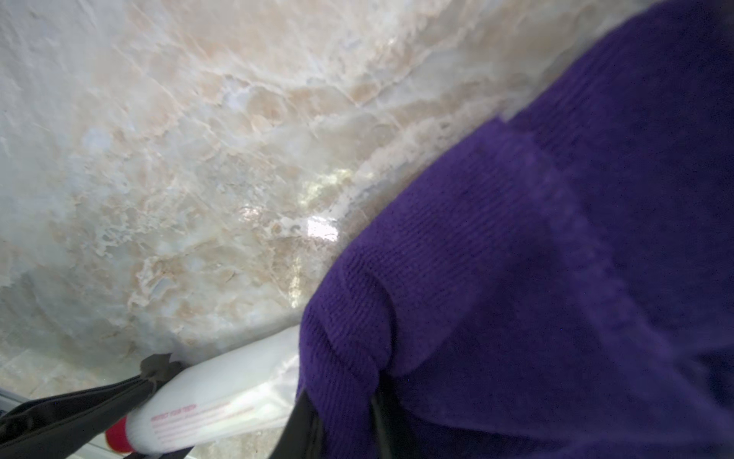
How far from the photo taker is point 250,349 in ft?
0.376

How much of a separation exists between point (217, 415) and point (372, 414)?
0.081m

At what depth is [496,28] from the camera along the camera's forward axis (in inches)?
2.41

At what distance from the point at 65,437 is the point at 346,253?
0.136 metres

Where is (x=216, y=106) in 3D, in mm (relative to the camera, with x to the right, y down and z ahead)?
(-44, -37, 82)

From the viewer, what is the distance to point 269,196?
9.1 cm

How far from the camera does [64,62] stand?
86 millimetres

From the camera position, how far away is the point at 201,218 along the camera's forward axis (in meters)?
0.101

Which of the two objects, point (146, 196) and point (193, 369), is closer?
point (146, 196)

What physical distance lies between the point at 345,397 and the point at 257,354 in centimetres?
5.8

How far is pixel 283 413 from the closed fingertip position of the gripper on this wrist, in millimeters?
36

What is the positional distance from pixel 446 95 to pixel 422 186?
0.075 ft

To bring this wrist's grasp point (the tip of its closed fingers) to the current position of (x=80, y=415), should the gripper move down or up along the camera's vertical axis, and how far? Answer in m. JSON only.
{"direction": "down", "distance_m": 0.022}

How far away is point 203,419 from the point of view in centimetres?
11.4

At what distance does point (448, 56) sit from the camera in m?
0.065

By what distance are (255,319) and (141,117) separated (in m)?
0.084

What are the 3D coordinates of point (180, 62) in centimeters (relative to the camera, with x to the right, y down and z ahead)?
(-5.3, -4.8, 7.8)

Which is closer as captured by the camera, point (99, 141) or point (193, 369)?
point (99, 141)

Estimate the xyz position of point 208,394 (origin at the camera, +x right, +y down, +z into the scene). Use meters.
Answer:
(-0.065, 0.068, 0.114)

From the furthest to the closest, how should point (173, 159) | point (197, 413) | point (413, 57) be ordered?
point (197, 413) > point (173, 159) > point (413, 57)

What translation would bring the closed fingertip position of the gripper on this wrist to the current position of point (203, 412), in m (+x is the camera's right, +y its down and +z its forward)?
(-0.067, 0.025, 0.018)

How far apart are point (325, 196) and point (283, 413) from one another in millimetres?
84

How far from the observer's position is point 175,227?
105 mm

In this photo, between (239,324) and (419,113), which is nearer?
(419,113)

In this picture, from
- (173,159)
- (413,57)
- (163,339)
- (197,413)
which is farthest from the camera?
(163,339)

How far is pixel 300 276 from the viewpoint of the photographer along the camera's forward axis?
0.103 metres

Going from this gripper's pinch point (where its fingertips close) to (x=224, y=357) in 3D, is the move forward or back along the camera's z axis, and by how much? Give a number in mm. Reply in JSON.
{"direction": "forward", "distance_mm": 26}
